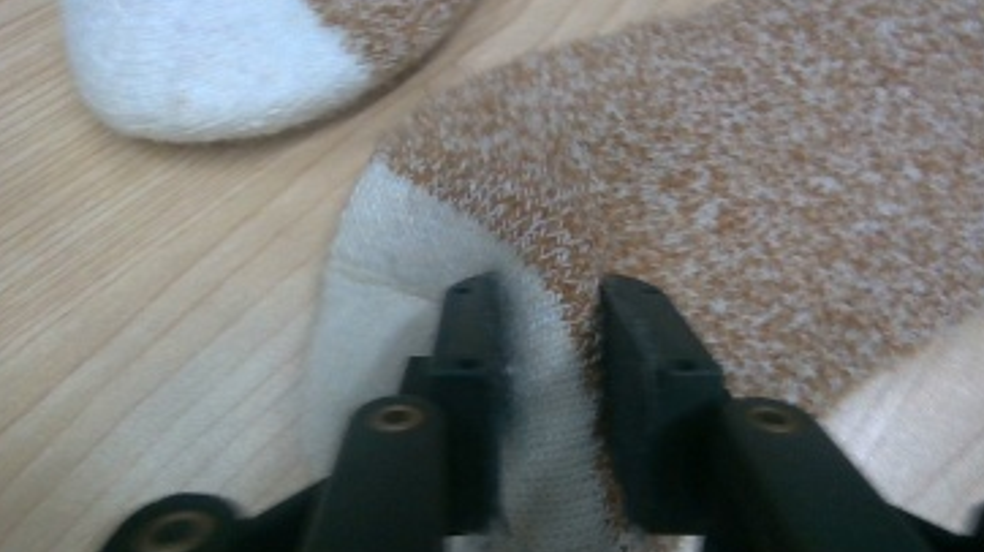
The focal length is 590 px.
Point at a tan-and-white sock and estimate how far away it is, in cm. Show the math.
Pixel: (213, 61)
Edge pixels: (72, 61), (417, 61)
Apparent span = 417 - 72 = 345 px
Actual span: about 7.2 cm
Distance = focal length * actual span / apparent span = 590 * 7.2 / 345 = 12.3 cm
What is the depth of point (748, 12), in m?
0.132
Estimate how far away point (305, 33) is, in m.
0.124
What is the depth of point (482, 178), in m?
0.106
